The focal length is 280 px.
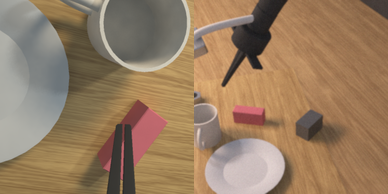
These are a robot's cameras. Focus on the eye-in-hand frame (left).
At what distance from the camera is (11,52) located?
0.913 ft

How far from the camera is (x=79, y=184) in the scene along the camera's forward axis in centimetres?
32.5

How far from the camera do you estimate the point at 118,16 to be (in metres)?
0.29

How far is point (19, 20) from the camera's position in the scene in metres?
0.27

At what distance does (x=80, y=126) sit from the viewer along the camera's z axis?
310mm

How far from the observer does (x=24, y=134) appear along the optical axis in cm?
28.9

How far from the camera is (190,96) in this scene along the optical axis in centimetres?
32.4

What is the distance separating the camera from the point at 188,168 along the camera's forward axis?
0.34 metres
